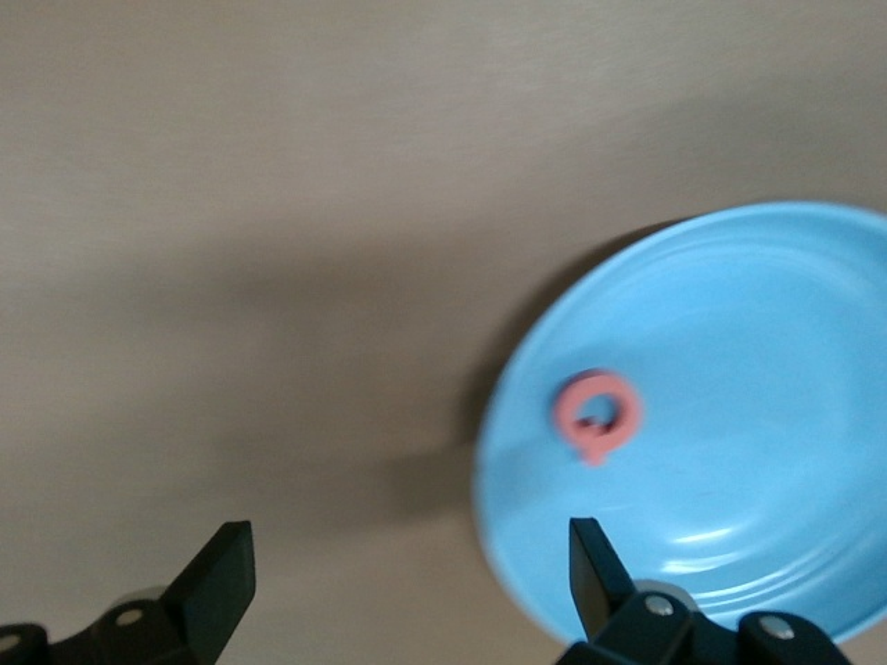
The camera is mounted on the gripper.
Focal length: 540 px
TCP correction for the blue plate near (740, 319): Right by 5 inches, up by 2 inches
